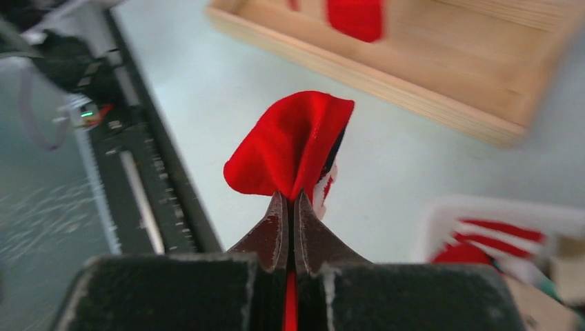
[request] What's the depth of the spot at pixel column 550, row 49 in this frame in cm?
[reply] About 37.3 centimetres.
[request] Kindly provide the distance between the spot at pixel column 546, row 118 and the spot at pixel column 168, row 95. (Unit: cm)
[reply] About 64.0 centimetres.
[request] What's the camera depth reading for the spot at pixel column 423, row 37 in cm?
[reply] About 51.0 centimetres.
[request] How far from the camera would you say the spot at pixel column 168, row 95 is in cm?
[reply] About 58.3 centimetres.
